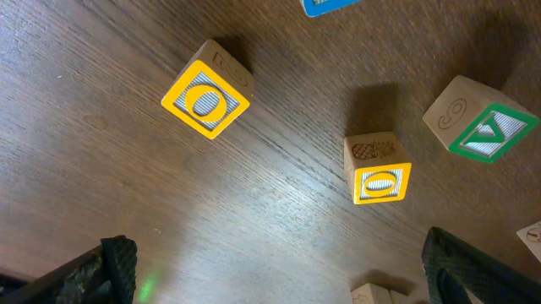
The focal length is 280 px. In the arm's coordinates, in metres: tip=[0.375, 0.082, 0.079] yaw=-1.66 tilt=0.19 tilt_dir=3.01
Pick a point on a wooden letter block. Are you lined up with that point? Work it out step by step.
Wooden letter block: pixel (376, 160)
Spot straight below the gripper: (270, 120)
Offset right in the image ~ 0.058 m
Offset up in the image ~ -0.009 m
Image right, in the arm's axes = (cos(yaw), sin(yaw)) = (cos(-1.66), sin(-1.66)) = (-0.089, -0.996)
Image up, in the arm's axes = (-sin(yaw), cos(yaw)) = (0.996, -0.089)
Move = offset right * image right + offset up * image up = 0.058 * (-0.089, -0.996) + (-0.009) * (0.996, -0.089) = (-0.014, -0.057) m
Goal = tip + move = (0.375, 0.082) + (-0.014, -0.057) = (0.361, 0.025) m
Length of the move = sqrt((-0.014)**2 + (-0.057)**2) = 0.059 m
Lined up (within 0.02 m)? 0.059 >= 0.02, so no
